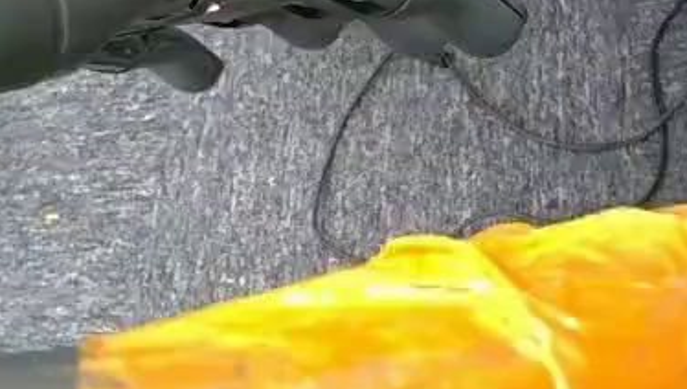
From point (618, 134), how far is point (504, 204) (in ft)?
0.34

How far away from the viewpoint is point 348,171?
0.73m

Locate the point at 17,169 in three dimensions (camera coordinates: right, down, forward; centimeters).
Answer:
(-37.2, -2.8, 89.5)

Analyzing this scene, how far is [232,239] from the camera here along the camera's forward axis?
75.8 cm

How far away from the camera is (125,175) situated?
83.7 cm

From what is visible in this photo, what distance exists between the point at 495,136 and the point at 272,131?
0.22m

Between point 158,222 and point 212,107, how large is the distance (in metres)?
0.13

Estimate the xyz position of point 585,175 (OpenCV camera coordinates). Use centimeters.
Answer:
(19.1, -1.5, 64.5)

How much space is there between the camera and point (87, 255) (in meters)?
0.82

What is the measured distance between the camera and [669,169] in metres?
0.62

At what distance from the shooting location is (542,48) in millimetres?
702

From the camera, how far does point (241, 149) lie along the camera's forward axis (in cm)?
79.3

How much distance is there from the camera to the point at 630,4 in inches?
26.98

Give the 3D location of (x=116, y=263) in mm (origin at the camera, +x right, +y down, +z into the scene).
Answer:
(-231, 70, 799)

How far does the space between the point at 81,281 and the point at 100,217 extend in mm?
70

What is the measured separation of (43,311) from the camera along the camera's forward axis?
2.664 feet

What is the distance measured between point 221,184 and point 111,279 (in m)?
0.15

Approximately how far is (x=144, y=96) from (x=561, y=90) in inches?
17.33
